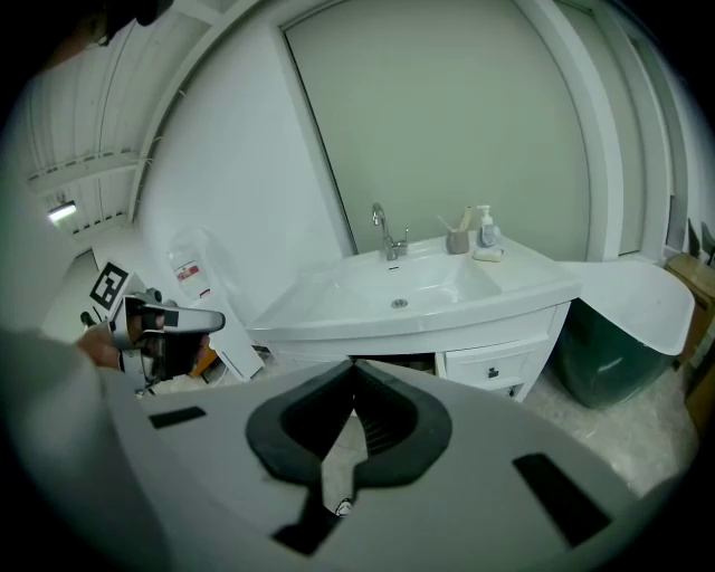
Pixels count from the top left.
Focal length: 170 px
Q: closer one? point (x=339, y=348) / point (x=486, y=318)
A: Point (x=486, y=318)
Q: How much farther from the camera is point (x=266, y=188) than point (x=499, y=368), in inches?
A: Approx. 18.0 inches
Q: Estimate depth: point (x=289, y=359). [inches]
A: Approx. 23.5 inches
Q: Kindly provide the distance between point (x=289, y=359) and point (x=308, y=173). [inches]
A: Approx. 33.1 inches
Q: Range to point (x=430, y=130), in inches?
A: Approx. 24.3 inches
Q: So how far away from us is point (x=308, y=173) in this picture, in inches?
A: Approx. 28.7 inches
